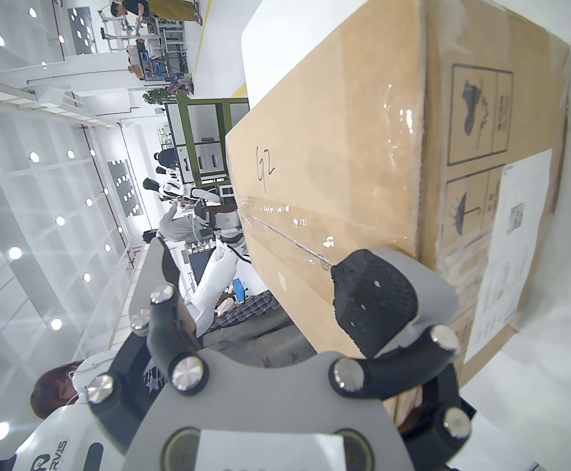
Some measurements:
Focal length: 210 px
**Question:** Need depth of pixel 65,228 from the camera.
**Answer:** ~5.283 meters.

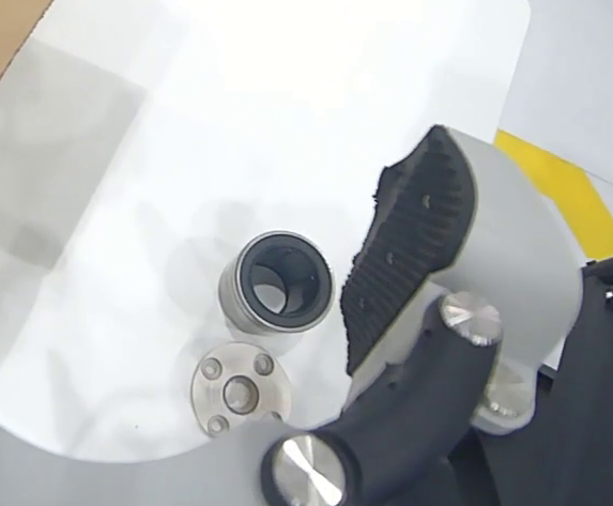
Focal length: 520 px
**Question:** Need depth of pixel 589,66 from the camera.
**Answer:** ~1.291 meters.

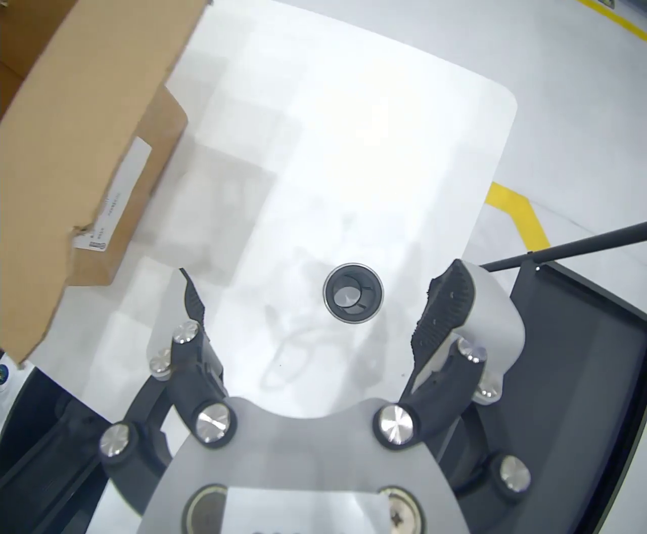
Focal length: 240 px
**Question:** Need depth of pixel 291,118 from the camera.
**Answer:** ~0.301 meters.

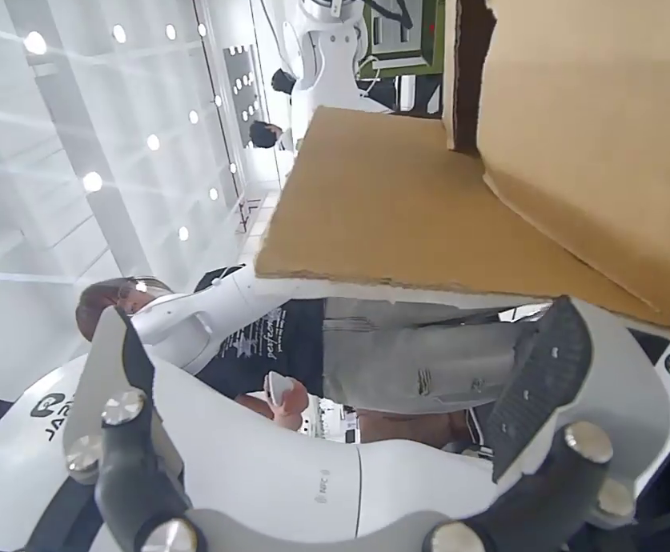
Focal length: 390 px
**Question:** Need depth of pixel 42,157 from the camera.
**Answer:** ~4.614 meters.

